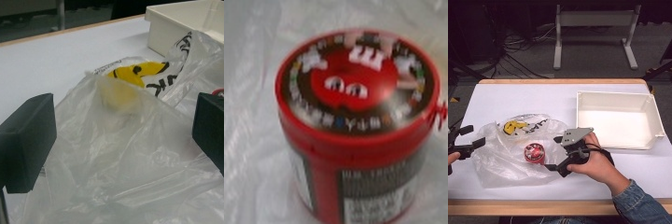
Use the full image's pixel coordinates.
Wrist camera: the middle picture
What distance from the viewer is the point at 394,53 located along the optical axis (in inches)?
5.80

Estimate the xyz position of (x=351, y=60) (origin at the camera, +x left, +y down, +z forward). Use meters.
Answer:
(-0.006, -0.021, 0.144)

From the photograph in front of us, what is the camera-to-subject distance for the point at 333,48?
150 mm

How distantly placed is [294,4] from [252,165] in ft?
0.53

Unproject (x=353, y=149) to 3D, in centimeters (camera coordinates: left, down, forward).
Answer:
(-0.6, 1.3, 12.4)

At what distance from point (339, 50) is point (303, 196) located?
74 millimetres

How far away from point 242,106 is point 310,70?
0.10 metres

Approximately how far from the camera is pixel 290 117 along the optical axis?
0.13 metres

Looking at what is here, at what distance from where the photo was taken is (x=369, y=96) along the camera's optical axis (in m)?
0.13

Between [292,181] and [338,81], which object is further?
[292,181]

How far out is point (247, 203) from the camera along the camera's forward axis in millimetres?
188

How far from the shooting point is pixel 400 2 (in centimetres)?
29.2

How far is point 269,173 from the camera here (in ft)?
0.65

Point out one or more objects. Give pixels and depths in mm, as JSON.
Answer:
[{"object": "tub", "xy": [359, 126], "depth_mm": 125}]

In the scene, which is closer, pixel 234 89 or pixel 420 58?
pixel 420 58

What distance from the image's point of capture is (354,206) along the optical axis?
0.504ft

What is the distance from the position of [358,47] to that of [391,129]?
0.142 ft
